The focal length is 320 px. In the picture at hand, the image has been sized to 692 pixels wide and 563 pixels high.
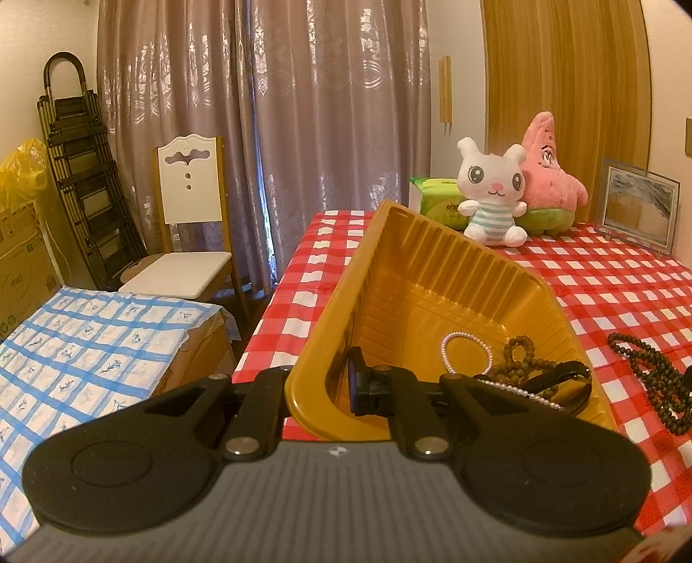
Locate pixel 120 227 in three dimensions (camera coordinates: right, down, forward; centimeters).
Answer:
(-143.3, -31.3, 177.2)

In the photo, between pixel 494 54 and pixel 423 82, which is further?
pixel 423 82

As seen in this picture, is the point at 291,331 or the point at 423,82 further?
the point at 423,82

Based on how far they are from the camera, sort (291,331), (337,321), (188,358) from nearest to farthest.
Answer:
(337,321) → (291,331) → (188,358)

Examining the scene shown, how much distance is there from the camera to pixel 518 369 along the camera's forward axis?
24.3 centimetres

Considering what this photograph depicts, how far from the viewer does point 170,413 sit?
2.67 inches

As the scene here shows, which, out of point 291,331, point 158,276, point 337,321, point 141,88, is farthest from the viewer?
point 141,88

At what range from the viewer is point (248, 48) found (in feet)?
4.05

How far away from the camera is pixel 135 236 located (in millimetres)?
1850

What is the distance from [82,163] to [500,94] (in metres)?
2.08

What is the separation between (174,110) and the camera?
4.642ft

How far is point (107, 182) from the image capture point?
1635mm

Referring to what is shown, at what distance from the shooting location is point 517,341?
28.5 centimetres

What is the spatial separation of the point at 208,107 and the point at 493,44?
1.38 metres

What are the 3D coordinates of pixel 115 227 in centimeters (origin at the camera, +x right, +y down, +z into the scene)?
(-144.3, -30.6, 173.1)

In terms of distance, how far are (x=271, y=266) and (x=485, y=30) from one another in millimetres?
1549

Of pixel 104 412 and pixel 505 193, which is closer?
pixel 505 193

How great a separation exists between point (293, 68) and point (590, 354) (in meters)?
1.55

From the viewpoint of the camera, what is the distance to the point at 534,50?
18.48 inches

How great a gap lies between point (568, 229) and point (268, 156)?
1337mm

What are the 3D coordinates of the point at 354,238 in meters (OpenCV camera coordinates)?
(0.030, -0.063, 0.562)

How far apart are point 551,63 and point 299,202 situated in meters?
1.31

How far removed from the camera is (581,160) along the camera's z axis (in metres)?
0.56
